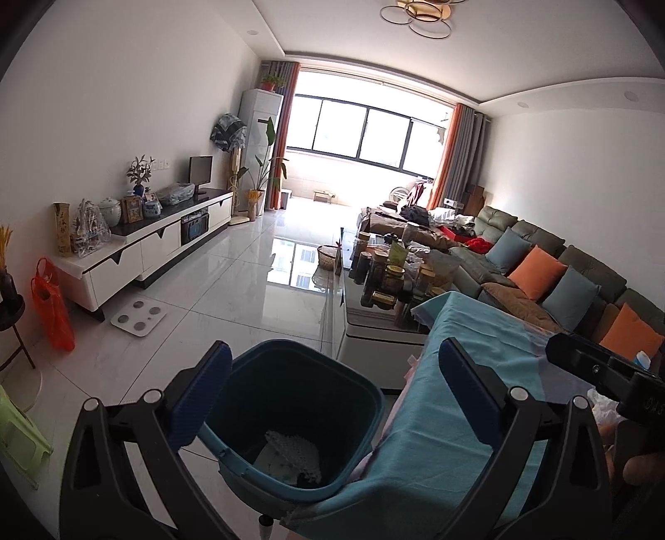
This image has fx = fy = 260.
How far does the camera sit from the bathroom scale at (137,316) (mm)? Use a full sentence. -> The bathroom scale at (137,316) is at a depth of 1085 millimetres.
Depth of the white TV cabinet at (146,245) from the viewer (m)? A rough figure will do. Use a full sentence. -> The white TV cabinet at (146,245) appears at a camera distance of 1.27 metres.
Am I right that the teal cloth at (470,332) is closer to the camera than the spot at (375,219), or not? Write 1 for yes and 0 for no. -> 1
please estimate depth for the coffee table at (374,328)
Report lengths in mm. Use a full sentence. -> The coffee table at (374,328) lies at roughly 876 millimetres from the camera.
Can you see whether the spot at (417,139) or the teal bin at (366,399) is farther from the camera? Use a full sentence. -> Between the spot at (417,139) and the teal bin at (366,399), the more distant from the lens is the spot at (417,139).
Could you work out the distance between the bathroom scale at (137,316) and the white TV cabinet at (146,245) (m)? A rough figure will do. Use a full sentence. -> The bathroom scale at (137,316) and the white TV cabinet at (146,245) sit about 0.46 metres from each other.
